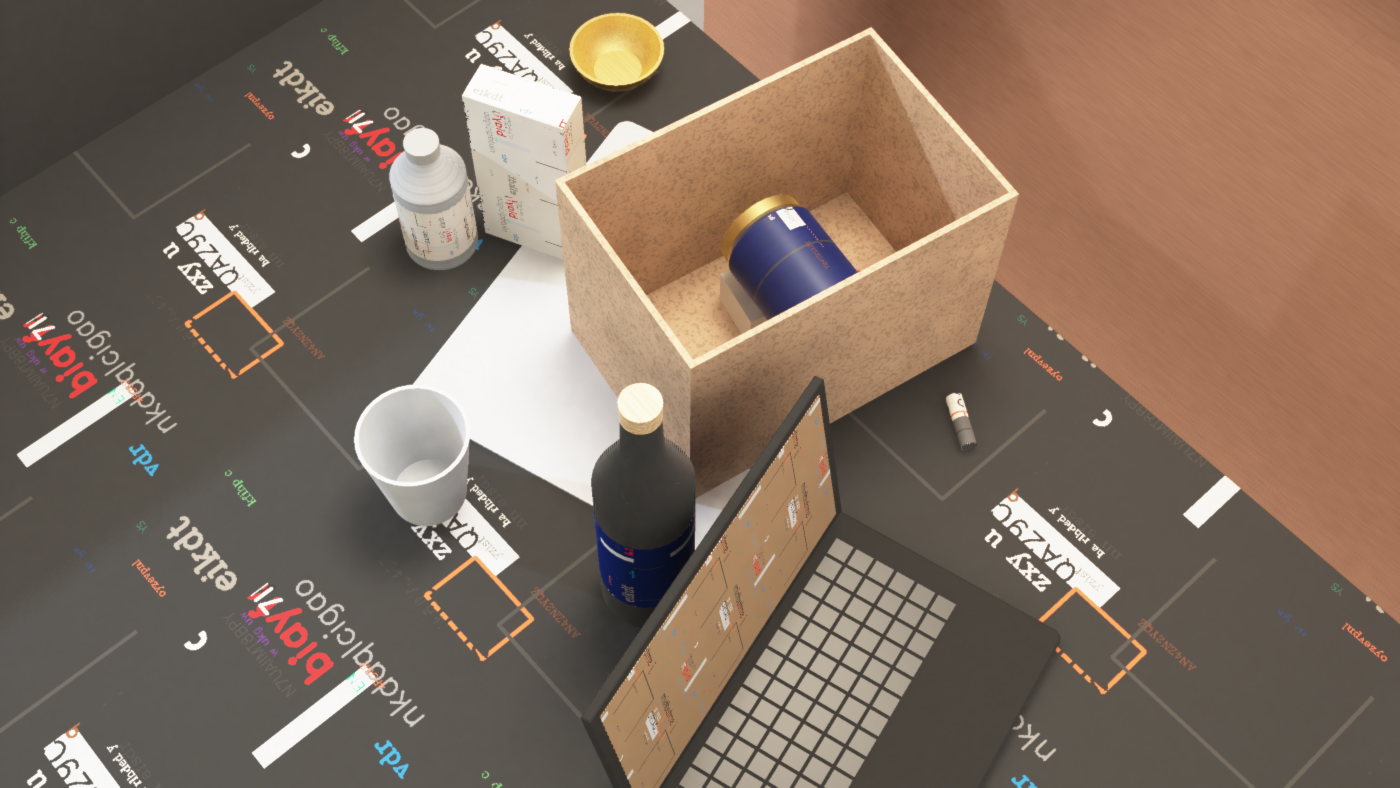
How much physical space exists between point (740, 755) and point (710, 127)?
1.638ft

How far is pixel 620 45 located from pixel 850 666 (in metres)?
0.68

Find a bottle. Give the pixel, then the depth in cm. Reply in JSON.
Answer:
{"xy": [642, 508], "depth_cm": 118.5}

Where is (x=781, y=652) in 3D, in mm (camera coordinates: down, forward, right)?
(206, 1337, 65)

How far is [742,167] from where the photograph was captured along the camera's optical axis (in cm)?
143.5

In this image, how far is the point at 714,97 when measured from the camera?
5.363 feet

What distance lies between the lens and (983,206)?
1.30 metres

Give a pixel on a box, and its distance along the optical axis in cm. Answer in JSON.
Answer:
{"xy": [522, 154], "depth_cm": 141.7}

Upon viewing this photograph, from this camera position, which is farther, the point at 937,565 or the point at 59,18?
the point at 59,18

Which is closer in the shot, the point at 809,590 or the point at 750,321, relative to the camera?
the point at 809,590

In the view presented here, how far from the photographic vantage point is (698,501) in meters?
1.41

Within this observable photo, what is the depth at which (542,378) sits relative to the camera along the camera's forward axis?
1.47 metres

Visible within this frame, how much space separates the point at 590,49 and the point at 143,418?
55.4 centimetres

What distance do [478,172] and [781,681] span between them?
51.3 centimetres

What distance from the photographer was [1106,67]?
5.520 ft

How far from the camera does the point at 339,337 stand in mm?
1494

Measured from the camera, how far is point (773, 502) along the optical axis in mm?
1253

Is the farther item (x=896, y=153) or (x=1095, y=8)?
(x=1095, y=8)

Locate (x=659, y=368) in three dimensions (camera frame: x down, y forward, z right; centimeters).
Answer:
(-2.0, 129.8, -3.1)
